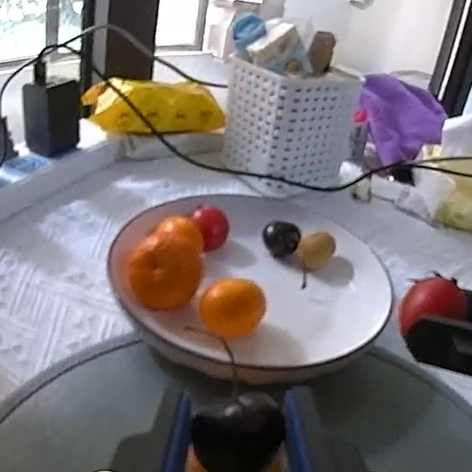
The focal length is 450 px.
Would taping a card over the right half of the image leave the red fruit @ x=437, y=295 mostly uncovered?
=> No.
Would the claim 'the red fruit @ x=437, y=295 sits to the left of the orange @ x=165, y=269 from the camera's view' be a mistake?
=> Yes.
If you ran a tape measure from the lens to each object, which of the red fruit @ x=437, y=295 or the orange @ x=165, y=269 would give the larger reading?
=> The orange.
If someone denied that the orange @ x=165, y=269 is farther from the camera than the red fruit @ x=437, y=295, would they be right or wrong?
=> Wrong.
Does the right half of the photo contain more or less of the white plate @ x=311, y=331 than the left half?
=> More.
